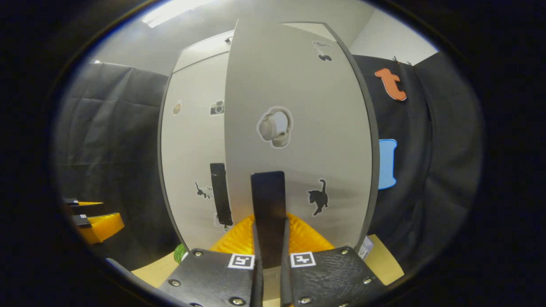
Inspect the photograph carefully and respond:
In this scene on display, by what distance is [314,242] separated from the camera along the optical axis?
0.086 meters

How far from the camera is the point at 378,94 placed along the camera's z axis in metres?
0.698

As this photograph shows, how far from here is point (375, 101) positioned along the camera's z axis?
71.2cm

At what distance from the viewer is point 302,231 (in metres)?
0.105

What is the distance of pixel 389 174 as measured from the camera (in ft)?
2.206

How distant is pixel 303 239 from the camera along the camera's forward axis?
0.092 m

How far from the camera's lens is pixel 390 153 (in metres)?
0.673

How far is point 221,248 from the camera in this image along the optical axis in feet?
0.253

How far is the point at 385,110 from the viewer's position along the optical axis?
684 millimetres
